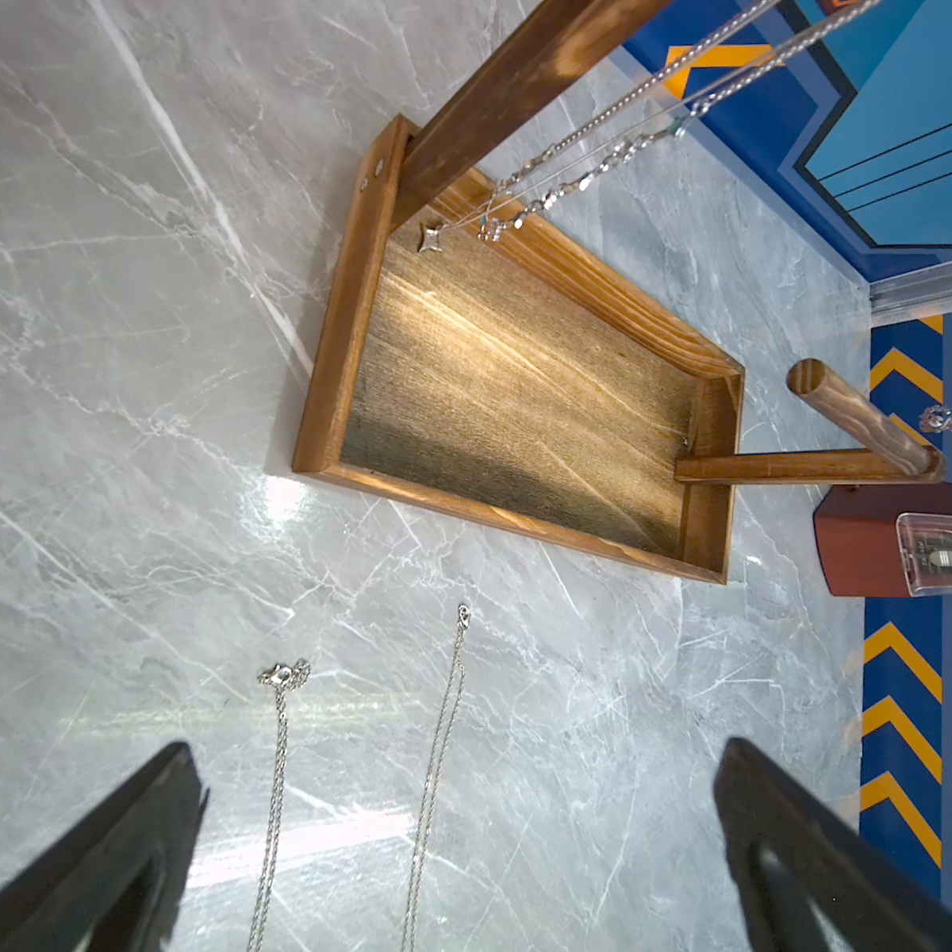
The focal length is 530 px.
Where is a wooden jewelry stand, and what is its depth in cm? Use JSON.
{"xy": [516, 398], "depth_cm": 30.7}
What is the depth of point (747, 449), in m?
0.465
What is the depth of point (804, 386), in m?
0.213
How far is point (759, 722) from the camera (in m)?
0.463
